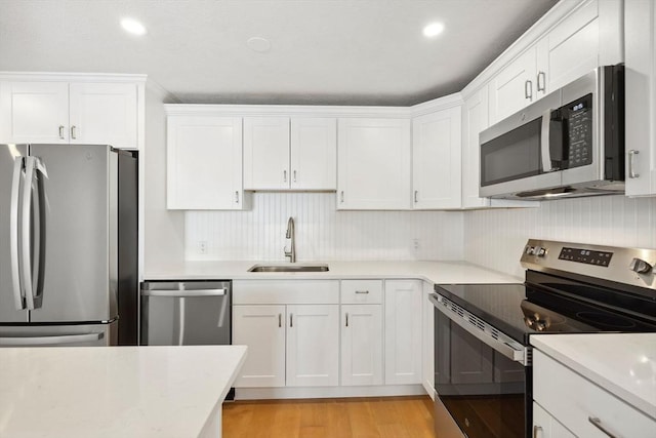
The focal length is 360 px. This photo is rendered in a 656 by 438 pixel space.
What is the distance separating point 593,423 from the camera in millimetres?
885

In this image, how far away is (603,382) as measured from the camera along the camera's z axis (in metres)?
0.85

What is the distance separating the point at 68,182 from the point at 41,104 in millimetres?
739

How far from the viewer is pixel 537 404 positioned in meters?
1.13

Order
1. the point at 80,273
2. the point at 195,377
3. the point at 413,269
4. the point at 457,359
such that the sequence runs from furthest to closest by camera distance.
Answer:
the point at 413,269 > the point at 80,273 > the point at 457,359 > the point at 195,377

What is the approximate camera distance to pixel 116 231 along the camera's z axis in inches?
86.4

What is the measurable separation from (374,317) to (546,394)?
1456 millimetres

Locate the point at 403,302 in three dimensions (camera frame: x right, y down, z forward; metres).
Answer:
(0.53, 0.58, 2.50)

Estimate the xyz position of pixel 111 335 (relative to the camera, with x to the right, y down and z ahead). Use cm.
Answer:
(-133, 72, 219)

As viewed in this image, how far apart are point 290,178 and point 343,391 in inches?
63.6

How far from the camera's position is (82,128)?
2.44 metres

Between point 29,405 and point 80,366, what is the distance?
210mm

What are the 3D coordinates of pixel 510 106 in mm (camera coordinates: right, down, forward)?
(962, -593, 1880)

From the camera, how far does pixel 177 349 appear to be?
105 cm

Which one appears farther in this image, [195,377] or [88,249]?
[88,249]

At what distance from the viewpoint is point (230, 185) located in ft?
9.19

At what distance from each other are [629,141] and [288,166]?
2.12 metres

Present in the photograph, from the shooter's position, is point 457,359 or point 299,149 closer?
point 457,359

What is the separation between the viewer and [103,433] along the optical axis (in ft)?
2.06

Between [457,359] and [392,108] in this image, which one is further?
[392,108]

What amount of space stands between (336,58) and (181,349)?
1.84 metres

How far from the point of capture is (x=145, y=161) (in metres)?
2.46

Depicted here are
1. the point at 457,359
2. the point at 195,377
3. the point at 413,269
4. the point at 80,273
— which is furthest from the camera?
the point at 413,269
